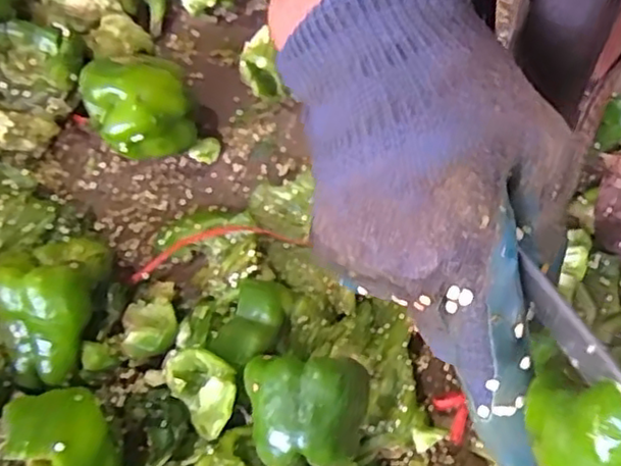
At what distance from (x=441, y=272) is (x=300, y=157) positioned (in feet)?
1.212

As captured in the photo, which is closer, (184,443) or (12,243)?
(184,443)

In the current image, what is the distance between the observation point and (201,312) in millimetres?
506

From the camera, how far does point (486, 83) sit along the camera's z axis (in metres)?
0.206

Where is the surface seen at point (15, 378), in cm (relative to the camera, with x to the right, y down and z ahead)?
(-18.9, 10.2, 50.5)

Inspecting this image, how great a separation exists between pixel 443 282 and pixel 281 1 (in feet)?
0.375

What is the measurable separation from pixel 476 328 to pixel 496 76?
0.077 metres

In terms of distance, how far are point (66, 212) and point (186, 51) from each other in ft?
0.527

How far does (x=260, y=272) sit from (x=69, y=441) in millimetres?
161

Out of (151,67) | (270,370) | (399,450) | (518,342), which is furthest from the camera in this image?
(151,67)

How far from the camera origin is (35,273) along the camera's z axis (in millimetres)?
486

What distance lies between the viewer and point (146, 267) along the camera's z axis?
0.532 metres

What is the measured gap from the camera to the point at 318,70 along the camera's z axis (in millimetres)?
234

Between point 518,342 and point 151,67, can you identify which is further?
point 151,67

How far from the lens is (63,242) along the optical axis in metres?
0.550

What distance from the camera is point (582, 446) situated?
0.529 feet

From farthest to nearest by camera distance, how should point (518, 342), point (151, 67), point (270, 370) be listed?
point (151, 67), point (270, 370), point (518, 342)

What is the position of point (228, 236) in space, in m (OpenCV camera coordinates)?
(-0.054, 0.005, 0.533)

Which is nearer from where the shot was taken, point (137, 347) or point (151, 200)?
point (137, 347)

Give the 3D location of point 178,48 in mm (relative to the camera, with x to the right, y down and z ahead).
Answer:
(-95, -142, 617)

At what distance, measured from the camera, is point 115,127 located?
529 mm

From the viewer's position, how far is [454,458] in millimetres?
451

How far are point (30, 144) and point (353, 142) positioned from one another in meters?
0.427
